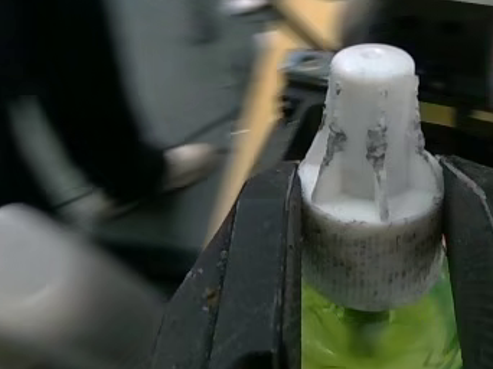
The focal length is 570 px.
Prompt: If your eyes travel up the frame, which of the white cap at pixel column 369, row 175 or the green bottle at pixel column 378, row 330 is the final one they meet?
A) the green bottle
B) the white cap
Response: B)

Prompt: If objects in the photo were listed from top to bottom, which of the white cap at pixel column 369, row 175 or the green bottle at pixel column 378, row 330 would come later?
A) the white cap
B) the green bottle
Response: B)

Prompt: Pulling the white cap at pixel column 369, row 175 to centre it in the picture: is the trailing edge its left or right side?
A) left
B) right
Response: B)

